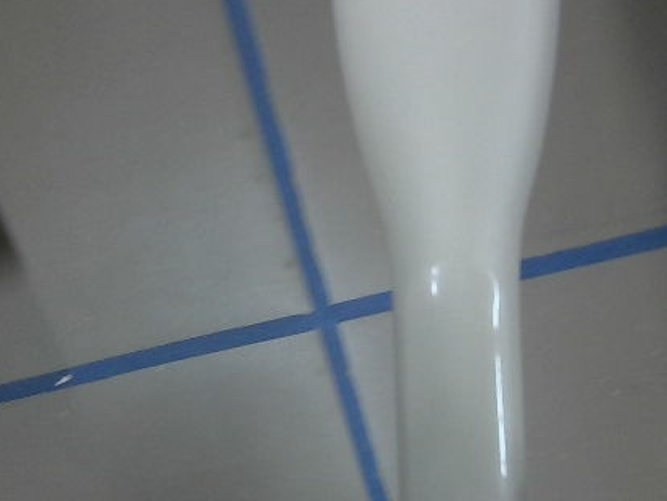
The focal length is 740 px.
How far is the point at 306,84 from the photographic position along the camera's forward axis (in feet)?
1.078

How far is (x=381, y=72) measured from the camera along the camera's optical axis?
0.133 meters

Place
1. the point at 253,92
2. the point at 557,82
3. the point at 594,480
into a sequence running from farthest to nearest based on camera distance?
the point at 594,480, the point at 253,92, the point at 557,82

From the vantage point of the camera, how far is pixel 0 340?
391 millimetres

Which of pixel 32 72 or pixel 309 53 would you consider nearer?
pixel 309 53

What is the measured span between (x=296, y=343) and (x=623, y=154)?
17.6 centimetres

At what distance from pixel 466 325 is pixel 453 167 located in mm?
28

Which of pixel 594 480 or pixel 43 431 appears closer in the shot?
pixel 594 480

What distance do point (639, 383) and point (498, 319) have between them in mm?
249

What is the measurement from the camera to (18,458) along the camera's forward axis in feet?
1.351

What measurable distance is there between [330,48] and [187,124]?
0.072 meters

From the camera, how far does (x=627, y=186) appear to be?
0.320 metres

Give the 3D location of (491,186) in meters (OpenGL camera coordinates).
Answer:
(0.028, 0.011, -0.131)

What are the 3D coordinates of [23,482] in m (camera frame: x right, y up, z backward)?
(-0.169, -0.127, -0.416)

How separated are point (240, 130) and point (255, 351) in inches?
4.26

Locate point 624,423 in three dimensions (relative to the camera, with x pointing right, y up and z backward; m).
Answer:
(0.144, -0.085, -0.353)

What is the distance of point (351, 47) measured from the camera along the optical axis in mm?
137

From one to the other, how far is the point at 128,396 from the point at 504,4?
1.042 feet

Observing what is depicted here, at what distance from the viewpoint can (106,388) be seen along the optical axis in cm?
39.0

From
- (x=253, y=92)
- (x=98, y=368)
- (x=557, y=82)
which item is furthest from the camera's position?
(x=98, y=368)

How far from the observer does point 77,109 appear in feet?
1.141

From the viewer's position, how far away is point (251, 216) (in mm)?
350
